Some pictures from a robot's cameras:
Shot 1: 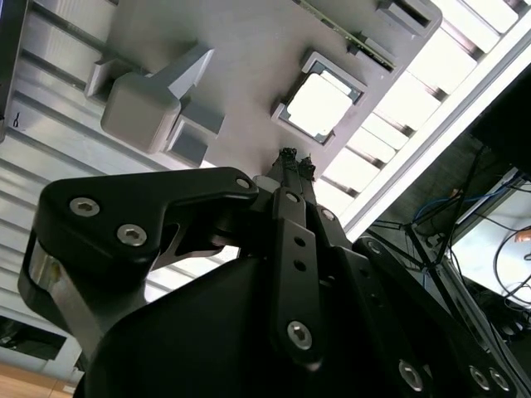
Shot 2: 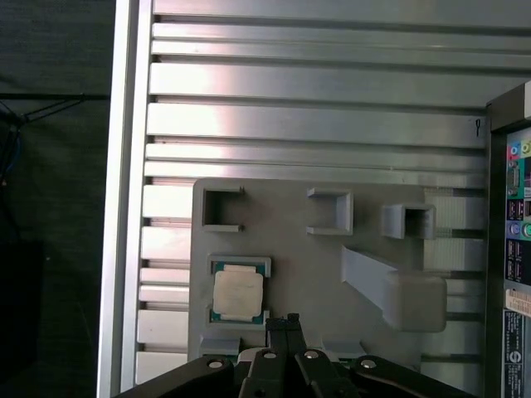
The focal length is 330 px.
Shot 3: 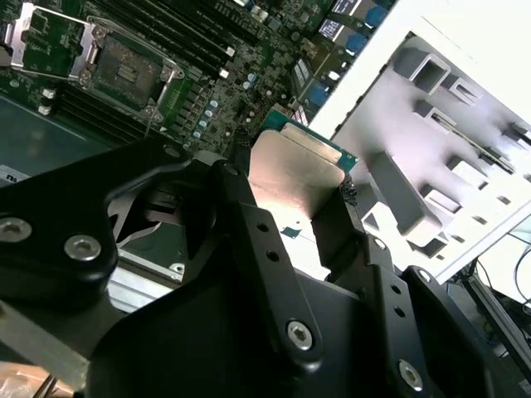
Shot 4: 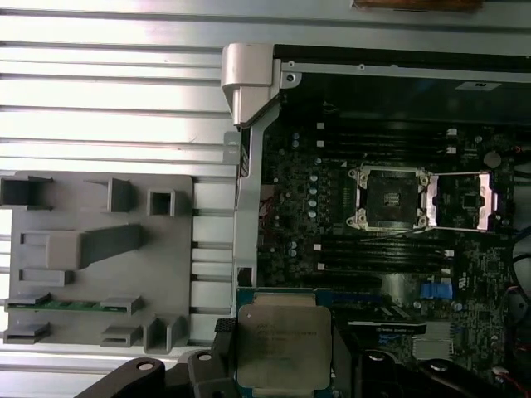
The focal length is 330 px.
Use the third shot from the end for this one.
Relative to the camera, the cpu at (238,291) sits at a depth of 29 centimetres.
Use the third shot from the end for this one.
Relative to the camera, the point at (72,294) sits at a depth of 116 centimetres.
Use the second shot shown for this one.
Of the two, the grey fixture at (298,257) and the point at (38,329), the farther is the point at (38,329).
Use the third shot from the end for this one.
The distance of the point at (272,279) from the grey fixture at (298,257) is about 3 centimetres.
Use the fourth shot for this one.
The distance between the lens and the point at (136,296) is 39 centimetres.
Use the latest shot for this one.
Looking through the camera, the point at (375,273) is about 38 centimetres away.
